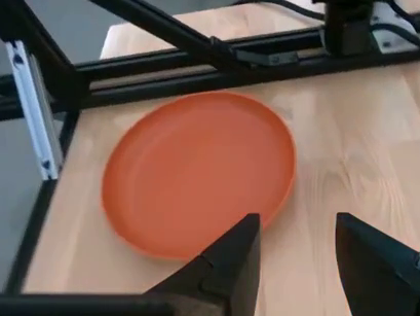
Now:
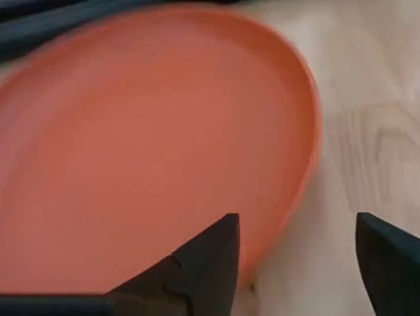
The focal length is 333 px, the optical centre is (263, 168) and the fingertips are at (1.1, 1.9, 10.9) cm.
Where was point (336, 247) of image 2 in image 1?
[303, 242]
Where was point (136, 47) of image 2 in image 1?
[203, 111]
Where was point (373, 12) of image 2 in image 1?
[333, 99]
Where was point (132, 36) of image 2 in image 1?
[202, 104]
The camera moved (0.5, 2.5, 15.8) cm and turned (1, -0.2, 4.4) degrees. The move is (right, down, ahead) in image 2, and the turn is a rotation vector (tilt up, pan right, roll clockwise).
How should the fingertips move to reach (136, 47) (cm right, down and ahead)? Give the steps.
Match in image 1: (203, 111)
Lens distortion: small
With the camera's turn undone = (203, 111) rotated by (-1, 0.2, -4.4) degrees = (200, 122)
Disparity in y = 122 − 47 = 75 px
Pixels from centre = 122 − 168 = -46 px
Depth = (focal length × move down − pixels from centre × move ahead) / disparity = (333 × 2.5 − (-46) × 15.8) / 75 = (832.5 − (-726.8)) / 75 = 1559.3 / 75 = 20.8 cm
Right of the camera = (x − centre x) × depth / focal length = (136 − 263) × 20.8 / 333 = -7.9 cm
Down from the camera = (y − centre y) × depth / focal length = (47 − 168) × 20.8 / 333 = -7.6 cm
From the fingertips = (right, down, depth) − fingertips = (-7.9, -7.6, 20.8) − (1.1, 1.9, 10.9) = (-9.0, -9.5, 9.9) cm
If I closed now, would that point be between the fingertips? no
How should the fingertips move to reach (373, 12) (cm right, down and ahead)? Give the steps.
Match in image 1: (333, 99)
Lens distortion: small
With the camera's turn undone = (333, 99) rotated by (-1, 0.2, -4.4) degrees = (329, 100)
Disparity in y = 100 − 12 = 88 px
Pixels from centre = 100 − 168 = -68 px
Depth = (focal length × move down − pixels from centre × move ahead) / disparity = (333 × 2.5 − (-68) × 15.8) / 88 = (832.5 − (-1074.4)) / 88 = 1906.9 / 88 = 21.7 cm
Right of the camera = (x − centre x) × depth / focal length = (373 − 263) × 21.7 / 333 = 7.2 cm
Down from the camera = (y − centre y) × depth / focal length = (12 − 168) × 21.7 / 333 = -10.2 cm
From the fingertips = (right, down, depth) − fingertips = (7.2, -10.2, 21.7) − (1.1, 1.9, 10.9) = (6.1, -12.1, 10.8) cm
If I closed now, would that point be between the fingertips? no
